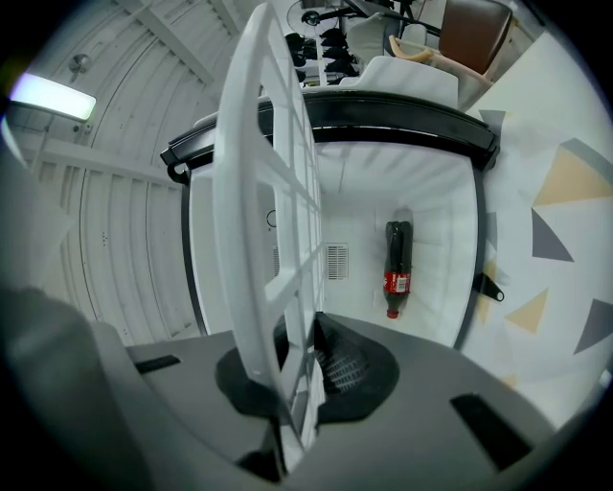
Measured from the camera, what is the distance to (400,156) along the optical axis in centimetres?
14.9

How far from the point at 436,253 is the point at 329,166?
0.24 m

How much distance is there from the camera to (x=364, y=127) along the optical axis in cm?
12.4

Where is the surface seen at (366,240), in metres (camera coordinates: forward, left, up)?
(0.343, -0.140, 0.012)

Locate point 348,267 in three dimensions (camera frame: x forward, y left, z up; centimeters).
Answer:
(35.7, -9.8, -5.5)

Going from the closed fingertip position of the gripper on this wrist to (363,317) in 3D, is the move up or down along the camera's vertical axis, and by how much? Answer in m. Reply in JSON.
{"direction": "down", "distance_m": 0.141}

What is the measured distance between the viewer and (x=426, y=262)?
0.24 meters

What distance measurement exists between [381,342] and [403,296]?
29.6 cm

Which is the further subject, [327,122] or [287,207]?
[327,122]

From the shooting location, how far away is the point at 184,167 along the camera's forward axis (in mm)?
163

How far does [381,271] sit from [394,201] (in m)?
0.18

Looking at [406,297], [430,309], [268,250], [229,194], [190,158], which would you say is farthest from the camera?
[268,250]

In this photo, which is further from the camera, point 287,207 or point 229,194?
point 287,207

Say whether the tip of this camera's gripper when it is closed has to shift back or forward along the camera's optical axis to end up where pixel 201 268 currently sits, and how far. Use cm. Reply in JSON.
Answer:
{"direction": "forward", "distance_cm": 9.2}

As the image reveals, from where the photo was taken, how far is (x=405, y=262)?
11.20 inches

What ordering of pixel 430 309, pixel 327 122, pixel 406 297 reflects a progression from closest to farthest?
1. pixel 327 122
2. pixel 430 309
3. pixel 406 297

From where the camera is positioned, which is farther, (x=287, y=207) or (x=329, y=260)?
(x=329, y=260)

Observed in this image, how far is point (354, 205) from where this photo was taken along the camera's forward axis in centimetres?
33.7

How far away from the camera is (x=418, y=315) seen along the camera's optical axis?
0.25 meters

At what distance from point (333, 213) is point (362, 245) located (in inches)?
4.15

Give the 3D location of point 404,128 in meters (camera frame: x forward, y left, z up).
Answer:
(0.113, -0.102, 0.125)

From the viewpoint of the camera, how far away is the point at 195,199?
18.5cm

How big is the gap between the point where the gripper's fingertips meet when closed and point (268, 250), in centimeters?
29.2

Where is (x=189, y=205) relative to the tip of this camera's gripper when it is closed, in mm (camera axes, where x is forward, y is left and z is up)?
(74, 177, 114)

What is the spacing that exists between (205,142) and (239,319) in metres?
0.20

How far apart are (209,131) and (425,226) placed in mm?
381

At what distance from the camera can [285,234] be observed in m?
0.08
